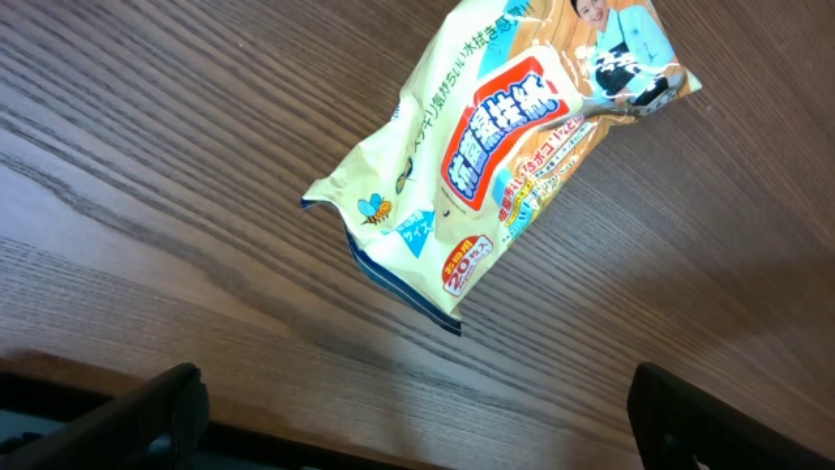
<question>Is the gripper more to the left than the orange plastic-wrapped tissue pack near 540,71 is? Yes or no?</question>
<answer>yes</answer>
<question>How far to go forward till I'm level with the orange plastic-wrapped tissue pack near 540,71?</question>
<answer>~150 mm</answer>
